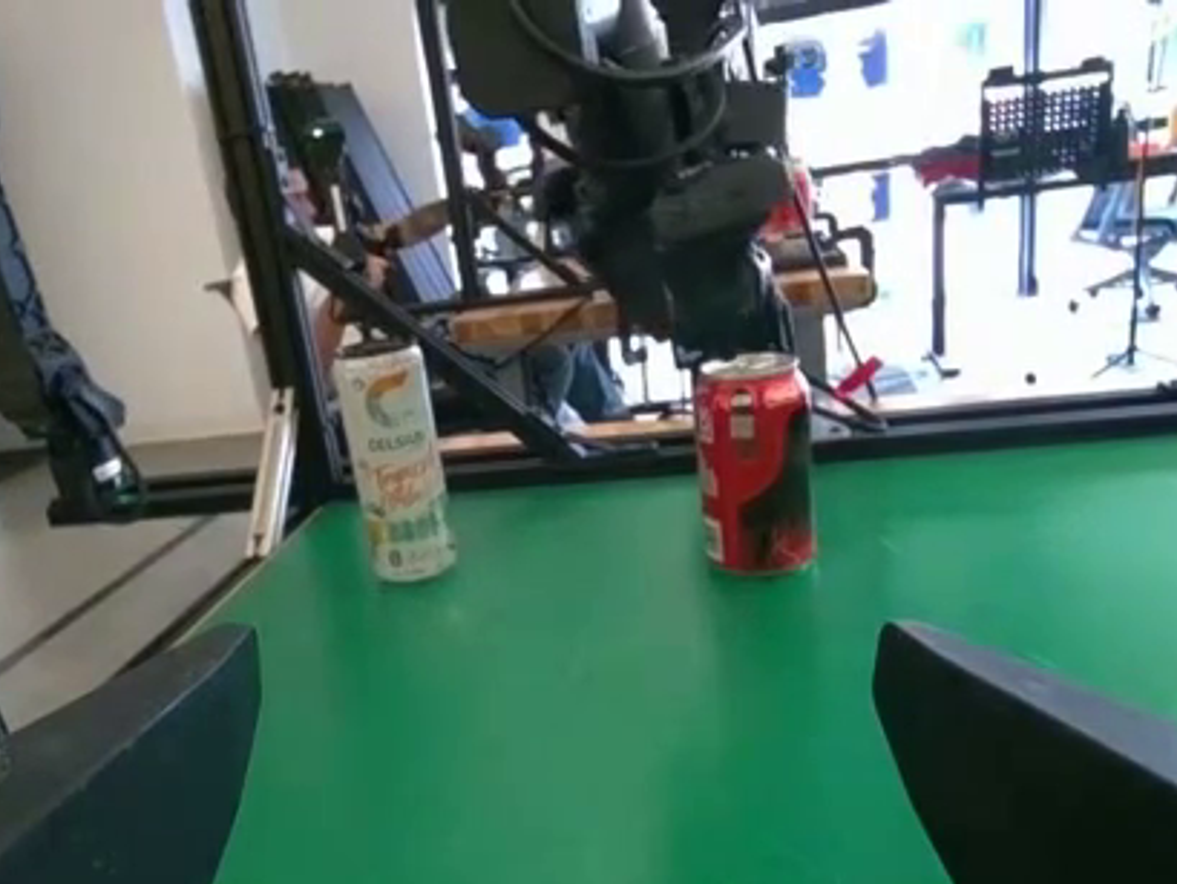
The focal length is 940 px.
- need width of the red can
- 6.2 centimetres
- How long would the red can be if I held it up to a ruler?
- 12.8 centimetres
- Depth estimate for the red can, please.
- 52.0 centimetres
